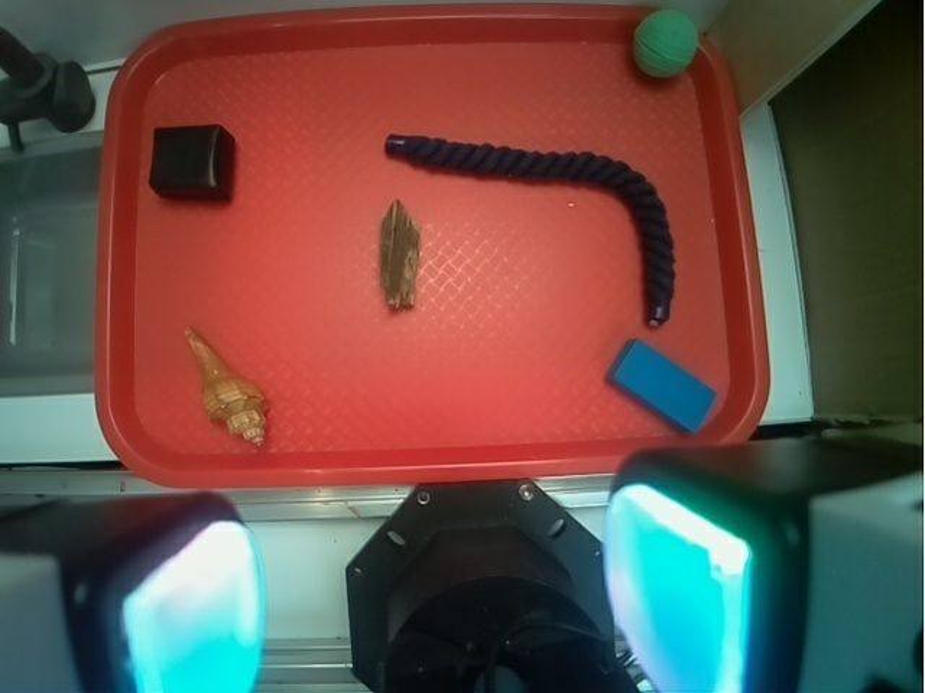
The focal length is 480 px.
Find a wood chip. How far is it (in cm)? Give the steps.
Location: (401, 256)
Endpoints: (400, 201), (400, 308)
Size in pixels = 308 - 201 = 107 px
Real size ≈ 6.4 cm
Distance = focal length × real size / size in pixels = 480 × 6.4 / 107 = 28.7 cm
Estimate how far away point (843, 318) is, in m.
0.269
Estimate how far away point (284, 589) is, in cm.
27.6
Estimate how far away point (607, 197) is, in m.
0.296
